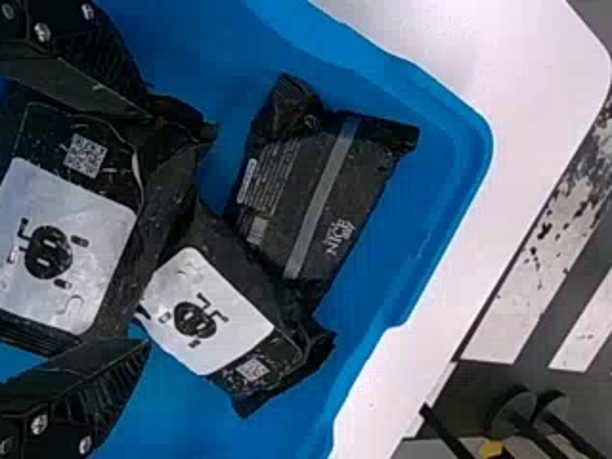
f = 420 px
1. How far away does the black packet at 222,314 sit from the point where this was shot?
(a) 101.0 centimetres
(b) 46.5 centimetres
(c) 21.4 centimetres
(c) 21.4 centimetres
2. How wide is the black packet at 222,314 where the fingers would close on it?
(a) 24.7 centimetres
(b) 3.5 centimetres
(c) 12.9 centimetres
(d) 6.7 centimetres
(d) 6.7 centimetres
